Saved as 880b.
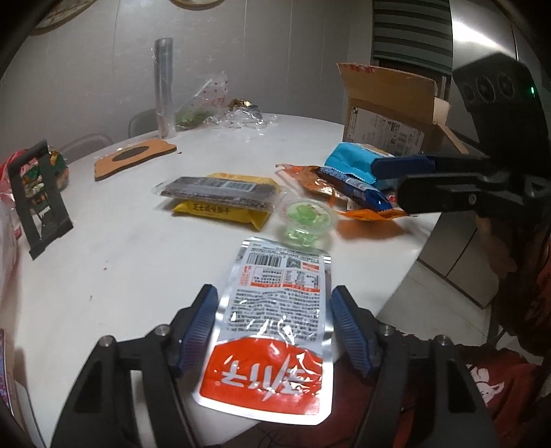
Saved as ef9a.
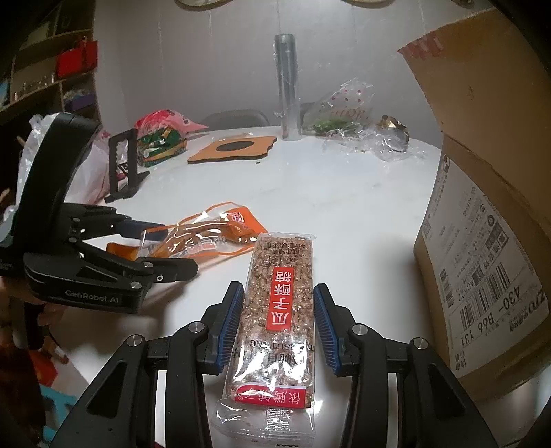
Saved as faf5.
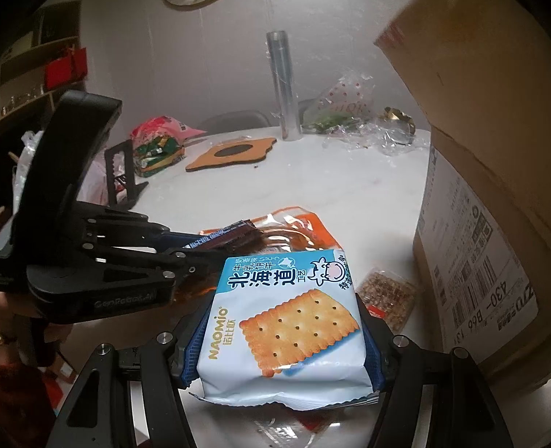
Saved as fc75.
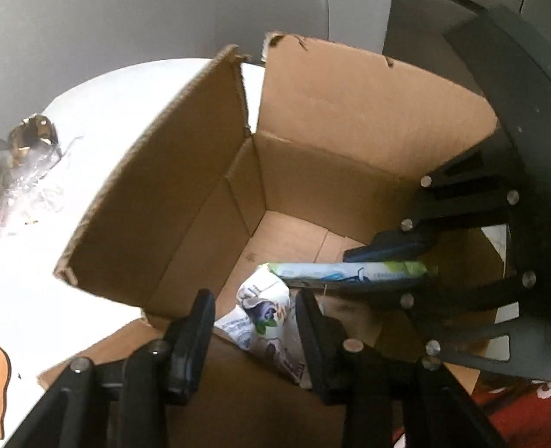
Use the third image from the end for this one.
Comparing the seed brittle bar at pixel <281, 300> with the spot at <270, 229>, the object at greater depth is the spot at <270, 229>.
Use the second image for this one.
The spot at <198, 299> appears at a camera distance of 15 centimetres.
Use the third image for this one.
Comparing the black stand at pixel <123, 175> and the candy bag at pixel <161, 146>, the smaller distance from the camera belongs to the black stand.
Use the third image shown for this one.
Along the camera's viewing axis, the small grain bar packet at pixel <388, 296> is 13 centimetres out.
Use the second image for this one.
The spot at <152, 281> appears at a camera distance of 12 centimetres.
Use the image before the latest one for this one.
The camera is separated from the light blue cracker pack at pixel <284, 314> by 9 centimetres.
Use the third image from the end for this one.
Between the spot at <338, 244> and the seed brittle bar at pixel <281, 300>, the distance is 10 centimetres.
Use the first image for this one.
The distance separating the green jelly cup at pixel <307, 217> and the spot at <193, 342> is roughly 12 centimetres.
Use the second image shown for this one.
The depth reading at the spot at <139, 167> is 49 centimetres.
